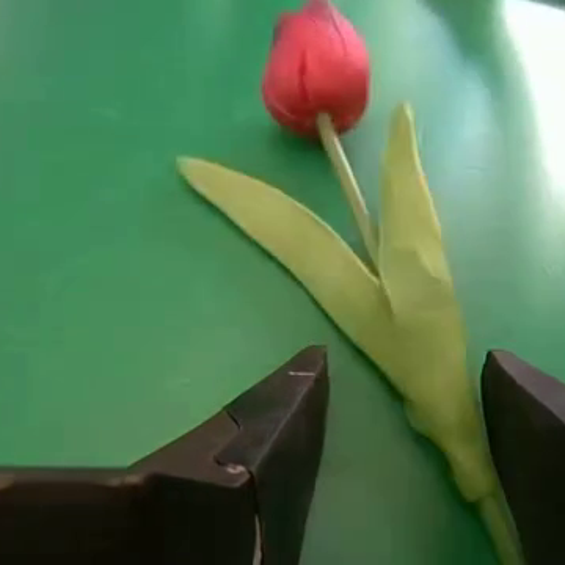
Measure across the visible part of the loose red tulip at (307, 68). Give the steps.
Real span ≈ 3.0 cm
Edge pixels: (266, 68), (369, 68)
Apparent span = 369 − 266 = 103 px
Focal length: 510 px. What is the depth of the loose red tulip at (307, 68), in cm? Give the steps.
Depth = focal length × real span / apparent span = 510 × 3.0 / 103 = 14.9 cm
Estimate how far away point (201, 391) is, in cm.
10.5
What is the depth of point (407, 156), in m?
0.147
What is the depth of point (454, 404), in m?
0.104
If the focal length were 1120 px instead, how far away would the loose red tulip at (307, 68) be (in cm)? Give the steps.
Depth = focal length × real span / apparent span = 1120 × 3.0 / 103 = 32.6 cm
